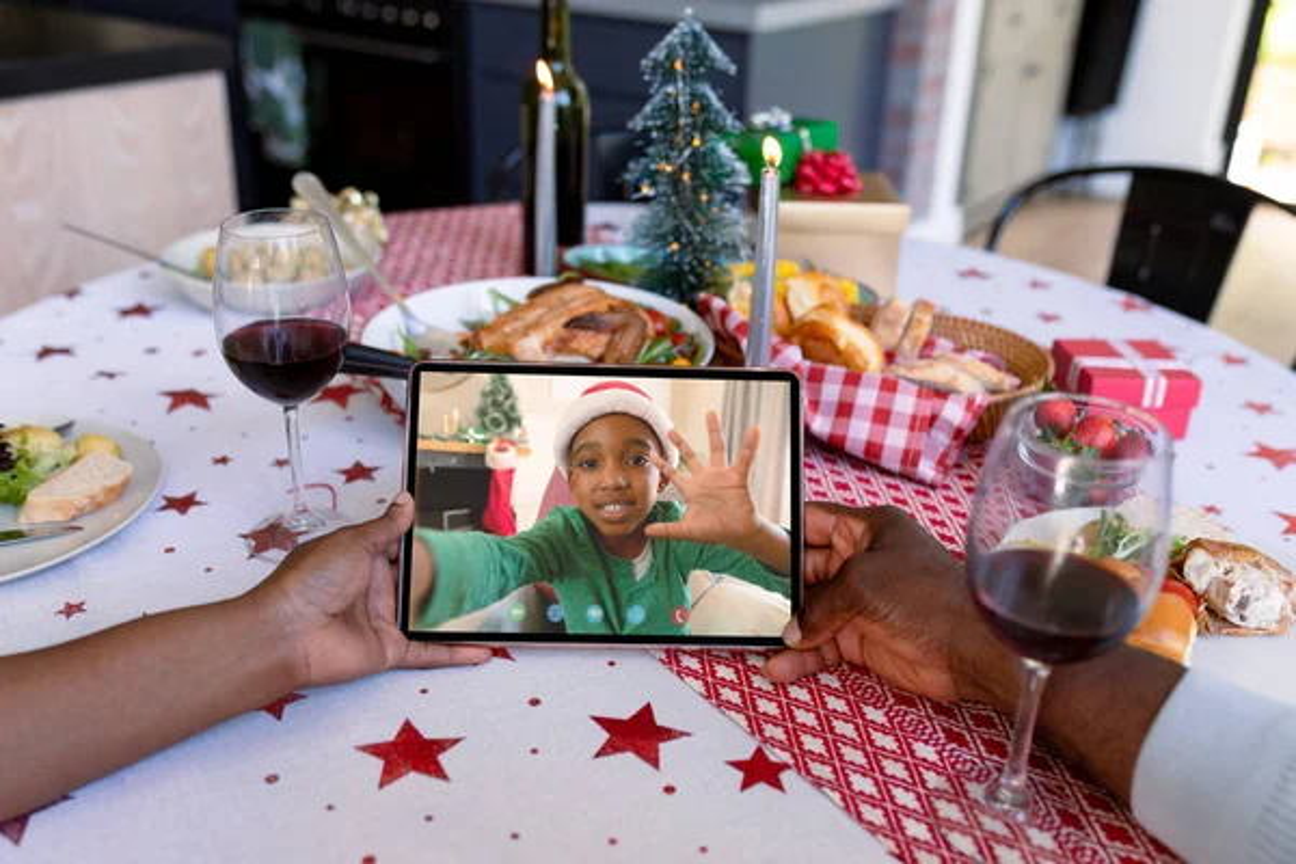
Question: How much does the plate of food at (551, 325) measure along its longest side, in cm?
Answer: 27.3cm

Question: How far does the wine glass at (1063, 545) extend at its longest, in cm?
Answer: 22.9cm

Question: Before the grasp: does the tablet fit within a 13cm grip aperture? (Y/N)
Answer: N

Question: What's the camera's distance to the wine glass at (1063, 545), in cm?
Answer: 87.7cm

